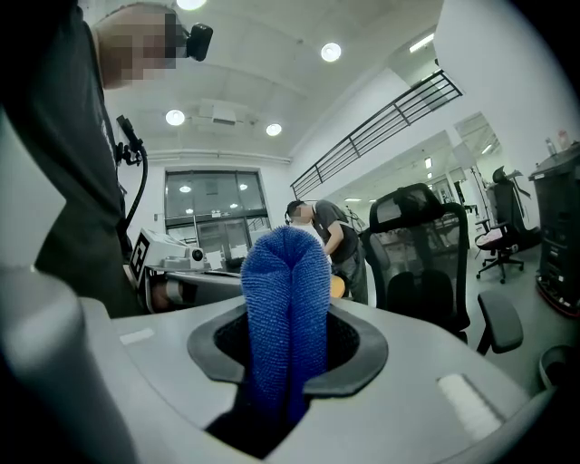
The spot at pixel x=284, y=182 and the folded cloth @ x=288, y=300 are 585.3 cm apart.
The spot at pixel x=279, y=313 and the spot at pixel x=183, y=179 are 561.8 cm apart.
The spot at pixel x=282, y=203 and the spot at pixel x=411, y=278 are 504.7 cm apart.
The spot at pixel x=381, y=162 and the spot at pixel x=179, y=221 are 593.5 cm apart.
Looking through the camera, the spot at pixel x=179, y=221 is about 364.7 cm away.
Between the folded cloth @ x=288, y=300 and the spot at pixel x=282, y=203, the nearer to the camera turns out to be the folded cloth @ x=288, y=300.
